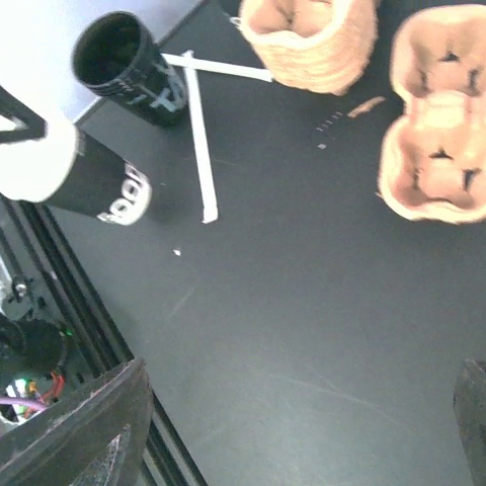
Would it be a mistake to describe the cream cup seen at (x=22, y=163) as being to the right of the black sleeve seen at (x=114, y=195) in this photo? Yes
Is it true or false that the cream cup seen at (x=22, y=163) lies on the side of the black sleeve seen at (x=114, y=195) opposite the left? False
